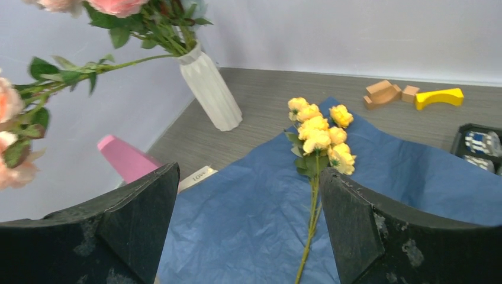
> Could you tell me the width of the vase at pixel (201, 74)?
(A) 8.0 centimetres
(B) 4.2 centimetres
A
